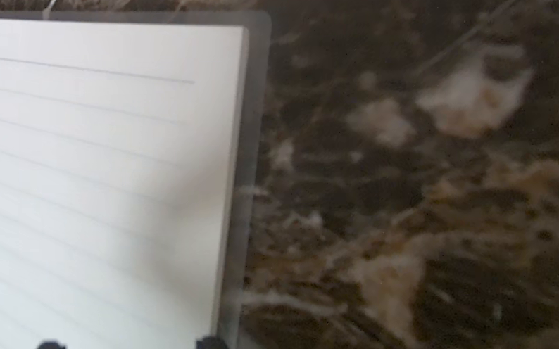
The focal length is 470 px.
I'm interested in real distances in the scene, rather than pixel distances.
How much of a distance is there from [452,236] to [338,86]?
3.1 centimetres

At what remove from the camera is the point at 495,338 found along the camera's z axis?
0.322ft

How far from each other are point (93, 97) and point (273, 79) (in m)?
0.049

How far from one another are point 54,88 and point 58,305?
0.057 m

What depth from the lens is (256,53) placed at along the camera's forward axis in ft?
0.350

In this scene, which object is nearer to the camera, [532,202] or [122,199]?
[532,202]

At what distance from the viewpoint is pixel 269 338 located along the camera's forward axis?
0.112 meters

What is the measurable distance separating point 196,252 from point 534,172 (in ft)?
0.208

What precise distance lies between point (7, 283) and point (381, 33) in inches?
4.77

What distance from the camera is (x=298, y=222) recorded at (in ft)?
0.352

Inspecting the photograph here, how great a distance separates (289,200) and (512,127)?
40mm

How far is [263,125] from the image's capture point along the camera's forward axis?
107 millimetres

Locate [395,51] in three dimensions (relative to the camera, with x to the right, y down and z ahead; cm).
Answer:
(2.1, -2.2, 9.8)

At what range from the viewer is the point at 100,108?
0.118 meters

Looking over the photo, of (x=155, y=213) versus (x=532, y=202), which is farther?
(x=155, y=213)

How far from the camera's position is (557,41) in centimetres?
9.0

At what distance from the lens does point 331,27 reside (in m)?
0.101

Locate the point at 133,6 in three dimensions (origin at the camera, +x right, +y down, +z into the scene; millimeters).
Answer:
(-37, -41, 117)

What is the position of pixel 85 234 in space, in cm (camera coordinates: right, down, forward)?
(-5.1, 1.6, 12.2)

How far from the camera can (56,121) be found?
0.406 ft
